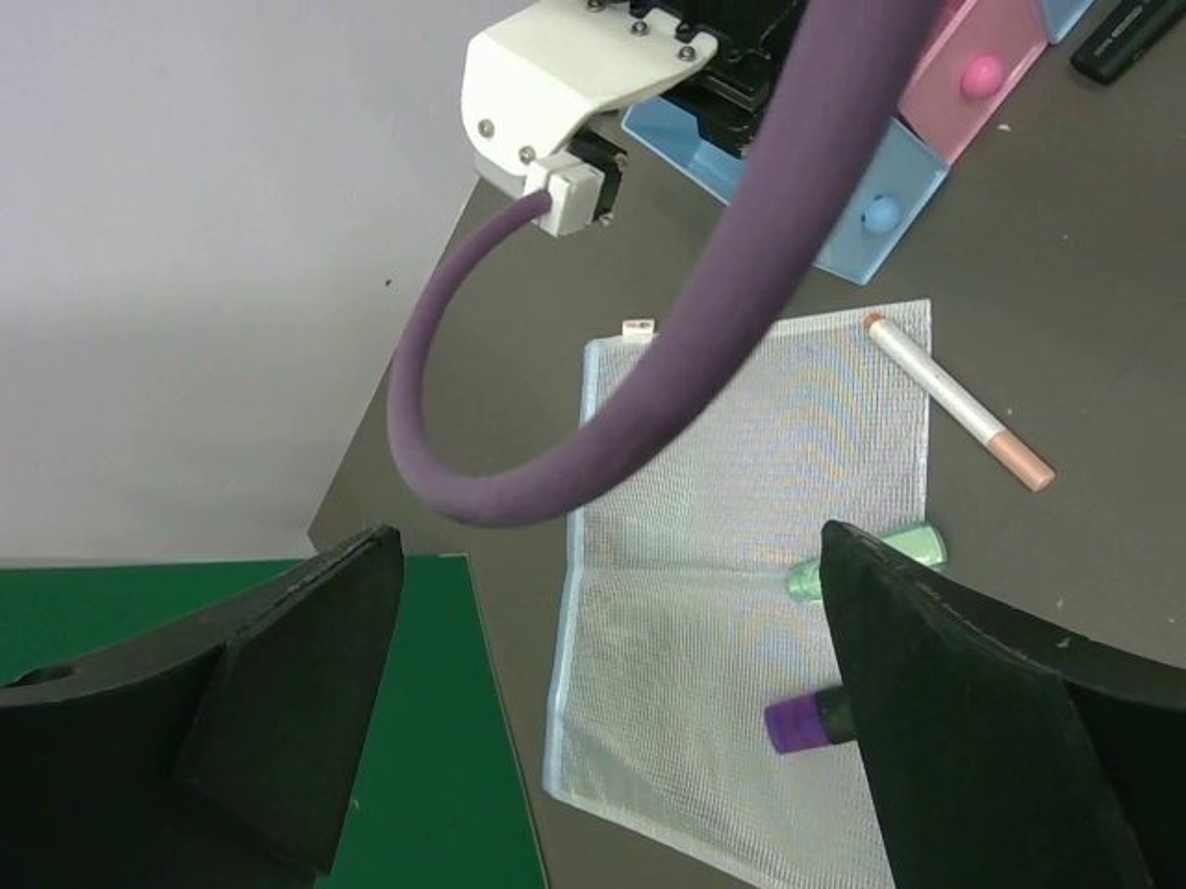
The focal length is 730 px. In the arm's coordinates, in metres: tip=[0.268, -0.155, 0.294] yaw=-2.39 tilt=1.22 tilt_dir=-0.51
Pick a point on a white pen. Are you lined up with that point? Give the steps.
White pen: pixel (955, 399)
Where the gripper would land, going straight down: (980, 585)
Offset right in the image ≈ 0.002 m
Offset up in the image ≈ 0.091 m
Image right, in the arm's axes = (cos(yaw), sin(yaw)) = (cos(-2.39), sin(-2.39)) = (-0.731, -0.683)
Image up, in the arm's axes = (-sin(yaw), cos(yaw)) = (0.683, -0.731)
Move = offset right × image right + offset up × image up = 0.002 × (-0.731, -0.683) + 0.091 × (0.683, -0.731) = (0.061, -0.068) m
Goal = tip + move = (0.268, -0.155) + (0.061, -0.068) = (0.329, -0.223) m
Distance to move = √(0.061² + (-0.068)²) = 0.091 m
Lined up (within 0.02 m)? 0.091 ≥ 0.02, so no
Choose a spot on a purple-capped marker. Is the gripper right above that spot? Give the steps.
Purple-capped marker: pixel (816, 719)
Where the gripper would land, going straight down: (980, 585)
Offset right in the image ≈ -0.083 m
Offset up in the image ≈ -0.067 m
Image right, in the arm's axes = (cos(yaw), sin(yaw)) = (cos(-2.39), sin(-2.39)) = (-0.731, -0.683)
Image up, in the arm's axes = (-sin(yaw), cos(yaw)) = (0.683, -0.731)
Move = offset right × image right + offset up × image up = -0.083 × (-0.731, -0.683) + (-0.067) × (0.683, -0.731) = (0.015, 0.106) m
Goal = tip + move = (0.268, -0.155) + (0.015, 0.106) = (0.283, -0.049) m
Distance to move = √(0.015² + 0.106²) = 0.107 m
Lined up (within 0.02 m)? 0.107 ≥ 0.02, so no
